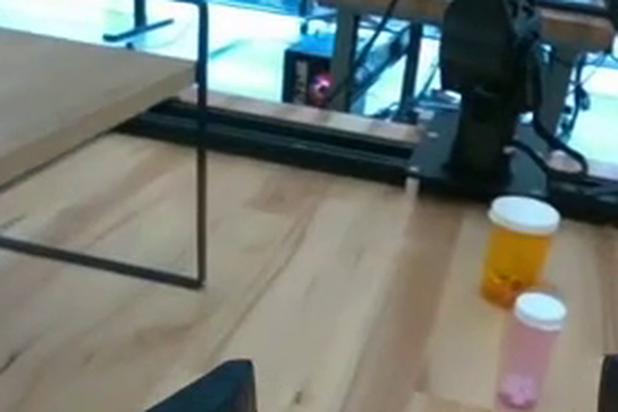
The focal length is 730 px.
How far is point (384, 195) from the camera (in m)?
0.65
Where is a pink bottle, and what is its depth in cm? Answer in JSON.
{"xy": [540, 312], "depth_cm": 37.8}
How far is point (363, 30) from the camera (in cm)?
201.2
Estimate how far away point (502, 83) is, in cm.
61.0
